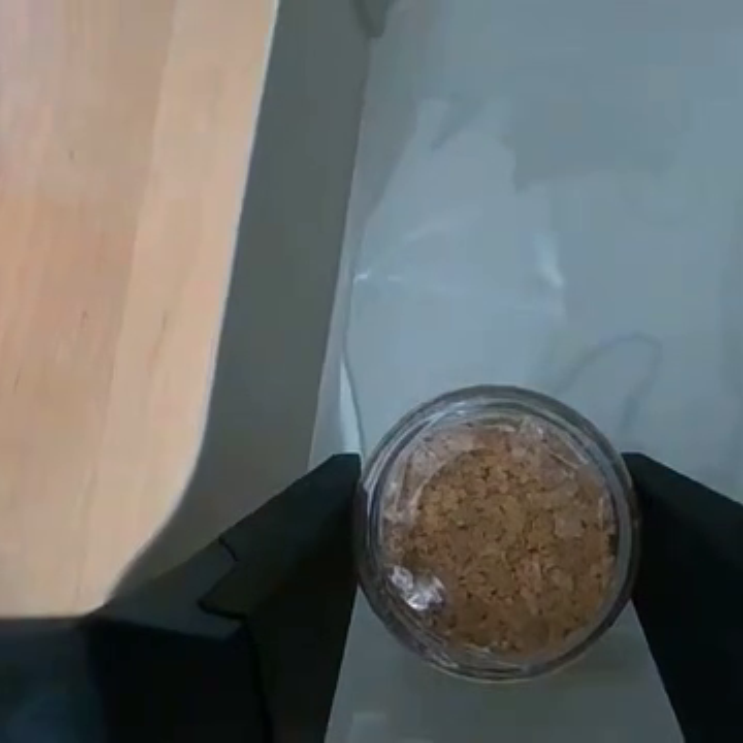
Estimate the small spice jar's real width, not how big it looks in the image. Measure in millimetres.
~36 mm.
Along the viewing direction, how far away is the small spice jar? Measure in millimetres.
~85 mm.
